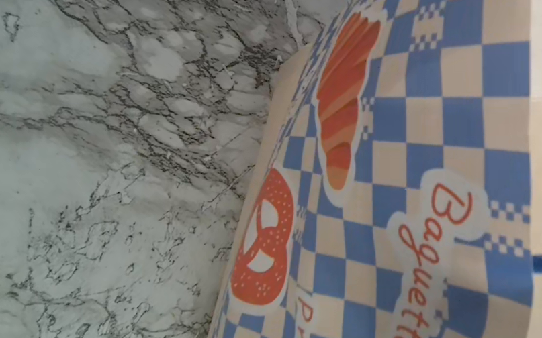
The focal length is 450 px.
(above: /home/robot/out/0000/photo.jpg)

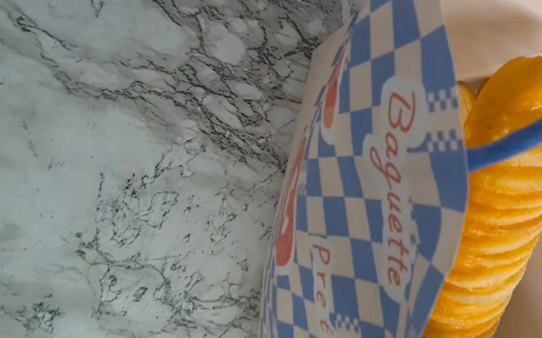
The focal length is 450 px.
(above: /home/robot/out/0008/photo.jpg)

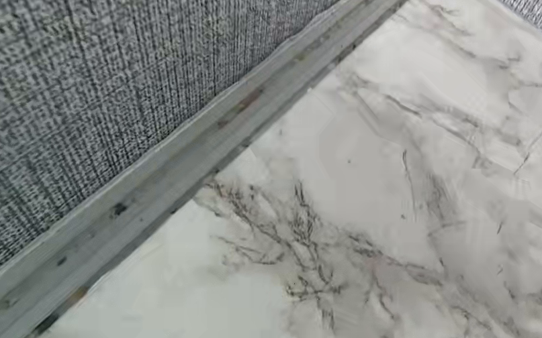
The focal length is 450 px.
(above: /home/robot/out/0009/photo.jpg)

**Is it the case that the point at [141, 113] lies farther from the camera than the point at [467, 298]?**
Yes.

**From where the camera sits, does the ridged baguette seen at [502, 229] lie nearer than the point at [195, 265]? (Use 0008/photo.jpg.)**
Yes.

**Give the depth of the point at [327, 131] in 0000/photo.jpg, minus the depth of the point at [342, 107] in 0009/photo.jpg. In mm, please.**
-184mm.

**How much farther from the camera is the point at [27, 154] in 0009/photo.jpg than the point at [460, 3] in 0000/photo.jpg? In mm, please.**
196mm.

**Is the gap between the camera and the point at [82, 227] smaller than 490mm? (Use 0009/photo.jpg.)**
Yes.

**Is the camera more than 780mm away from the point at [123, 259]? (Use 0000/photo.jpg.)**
No.

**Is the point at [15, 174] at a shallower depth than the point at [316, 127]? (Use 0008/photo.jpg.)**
No.

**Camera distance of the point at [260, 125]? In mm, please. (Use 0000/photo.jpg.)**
342mm.

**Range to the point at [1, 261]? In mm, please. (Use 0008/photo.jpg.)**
315mm.

